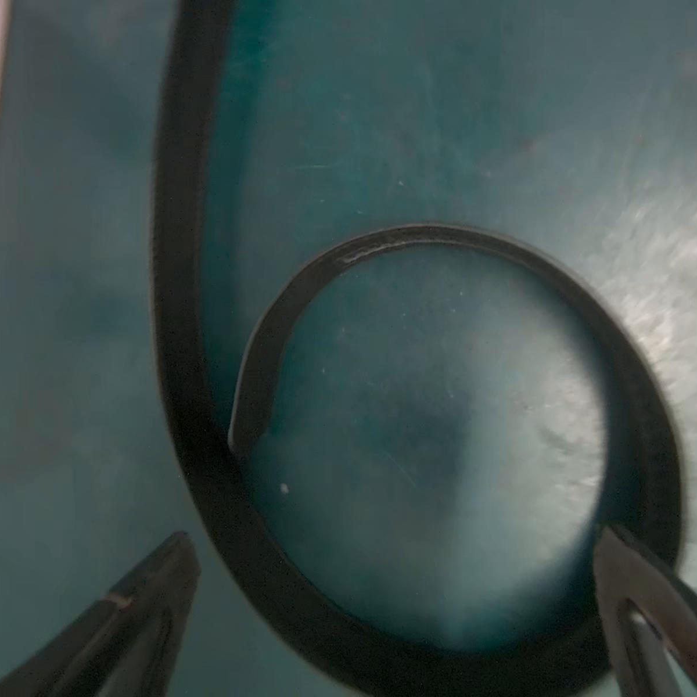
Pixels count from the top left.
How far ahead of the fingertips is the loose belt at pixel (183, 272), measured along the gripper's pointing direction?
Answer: Along the tool axis, the loose belt at pixel (183, 272) sits beyond the tool tip by 12.0 centimetres.
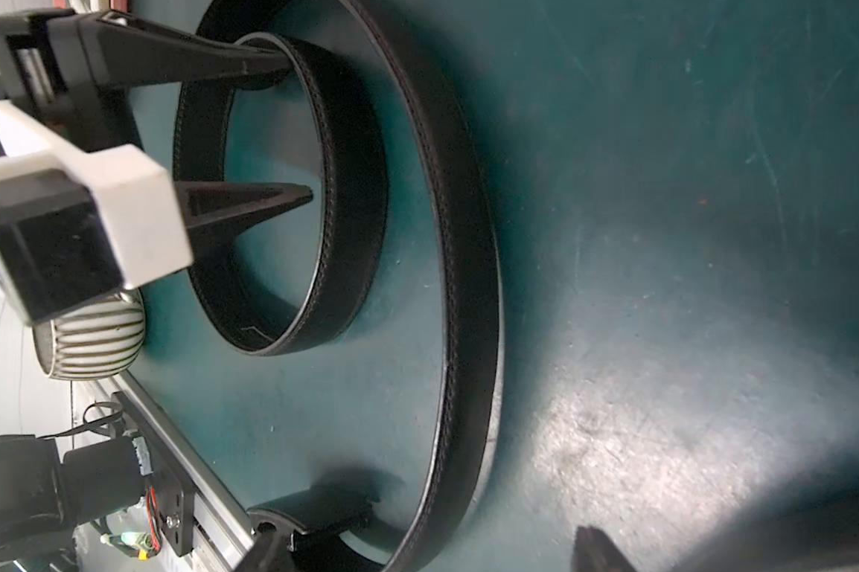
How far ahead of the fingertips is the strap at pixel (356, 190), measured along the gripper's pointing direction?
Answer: Along the tool axis, the strap at pixel (356, 190) sits beyond the tool tip by 16.0 centimetres.
